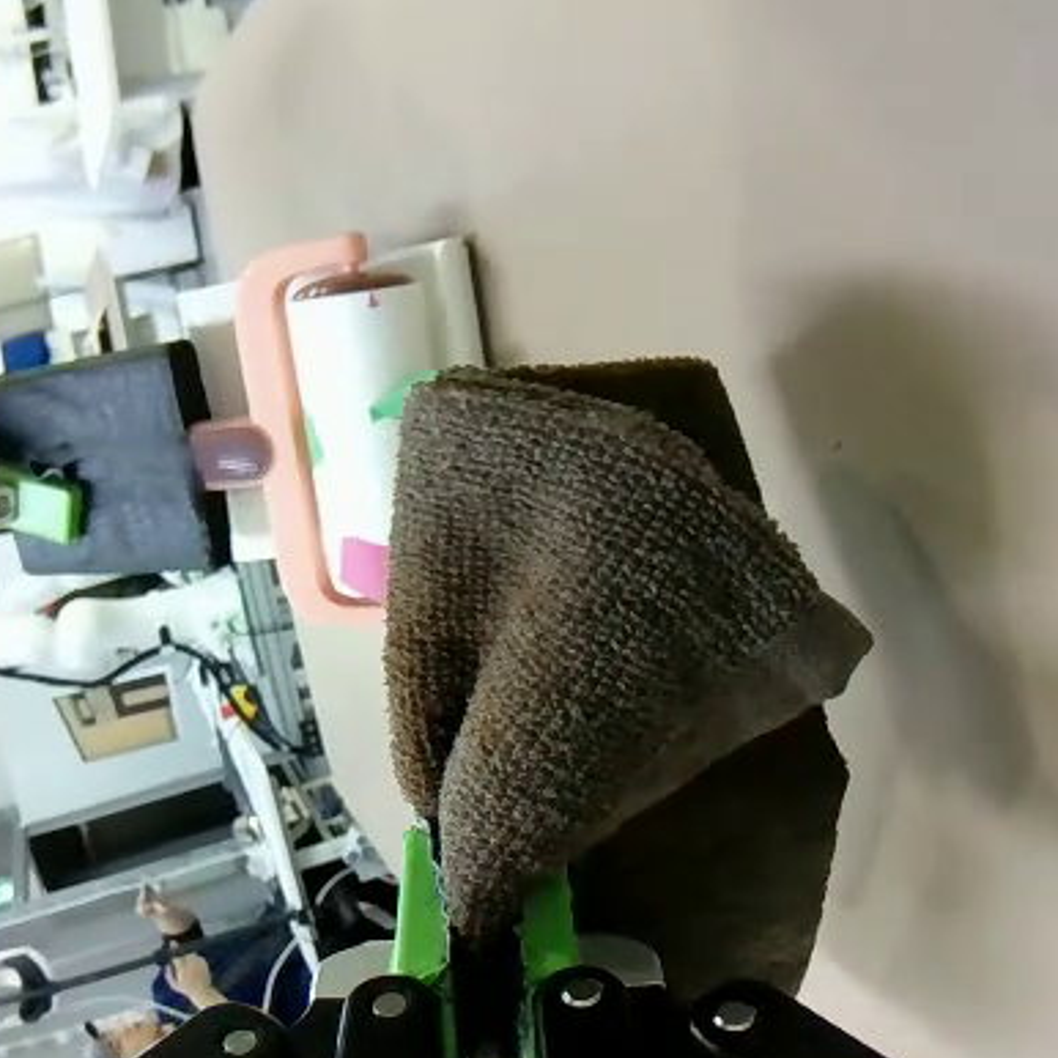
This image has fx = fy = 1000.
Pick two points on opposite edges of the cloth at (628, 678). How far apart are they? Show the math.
Actual span ≈ 6.8 cm
Opposite edges: (387, 678), (848, 678)
Apparent span = 848 − 387 = 461 px
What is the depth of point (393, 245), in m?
0.40
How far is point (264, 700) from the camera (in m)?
2.17
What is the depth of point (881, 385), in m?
0.18
